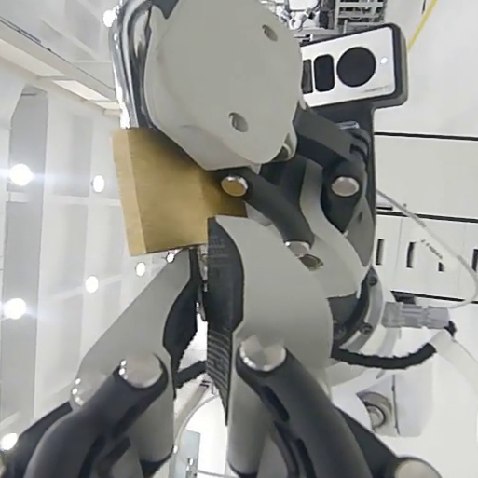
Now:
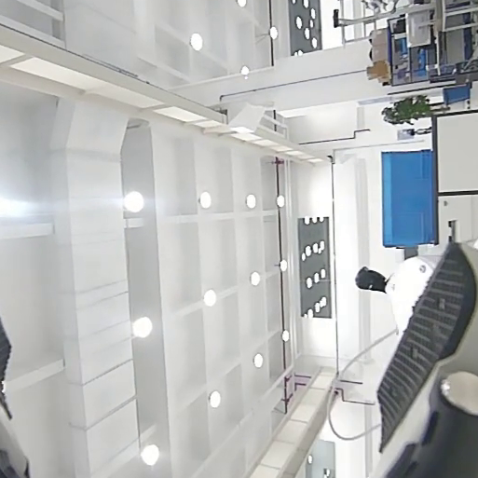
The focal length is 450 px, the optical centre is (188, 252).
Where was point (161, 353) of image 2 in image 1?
[33, 338]
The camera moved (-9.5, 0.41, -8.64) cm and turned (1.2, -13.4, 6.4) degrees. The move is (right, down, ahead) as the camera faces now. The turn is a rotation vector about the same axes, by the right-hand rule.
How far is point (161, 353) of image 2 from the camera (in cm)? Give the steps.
In image 1: (33, 338)
Lens distortion: small
With the camera's turn undone = (33, 338) rotated by (-1.2, 13.4, -6.4) degrees = (154, 354)
Shift in x = 154 - 161 = -7 px, too small to triangulate
Depth by eye ≈ 510.6 cm
